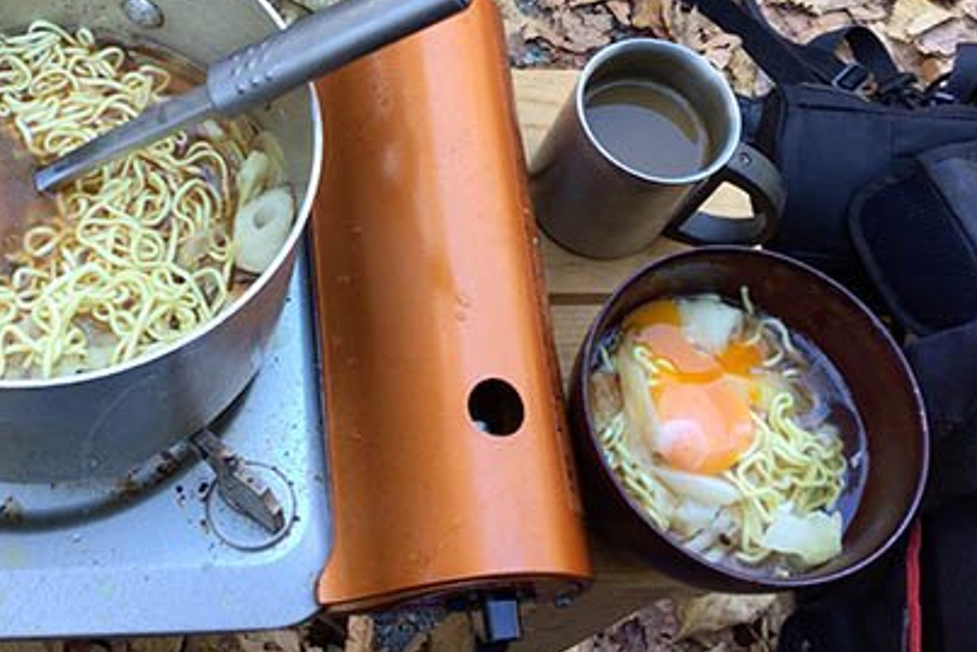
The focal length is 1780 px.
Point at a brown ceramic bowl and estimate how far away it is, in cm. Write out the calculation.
Location: (847, 357)
Opposite edges: (578, 359), (927, 452)
Size in pixels = sqrt((927 - 578)**2 + (452 - 359)**2) = 361 px
Real size ~ 14.4 cm
Depth = focal length * real size / size in pixels = 1780 * 14.4 / 361 = 71.0 cm
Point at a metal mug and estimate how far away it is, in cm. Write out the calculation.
Location: (633, 195)
Opposite edges: (532, 175), (772, 163)
Size in pixels = sqrt((772 - 532)**2 + (175 - 163)**2) = 240 px
Real size ~ 10.6 cm
Depth = focal length * real size / size in pixels = 1780 * 10.6 / 240 = 78.6 cm
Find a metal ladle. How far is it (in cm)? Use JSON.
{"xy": [224, 93], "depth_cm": 61.5}
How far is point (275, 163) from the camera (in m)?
0.728
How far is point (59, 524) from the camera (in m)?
0.683
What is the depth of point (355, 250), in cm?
71.2
